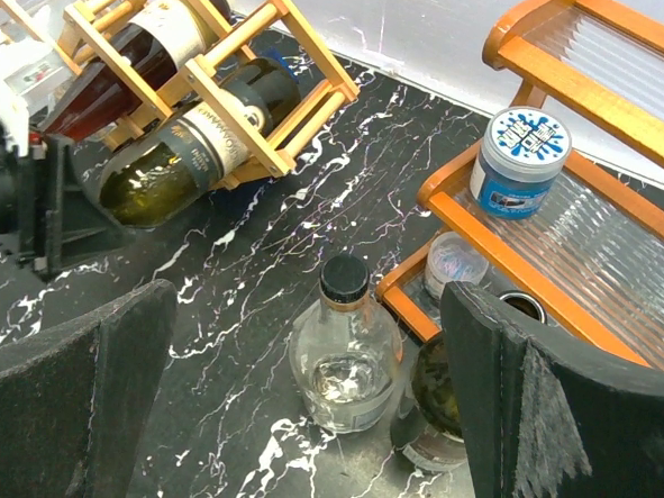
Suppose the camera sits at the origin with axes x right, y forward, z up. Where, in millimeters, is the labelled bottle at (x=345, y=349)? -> (7, 330, -78)
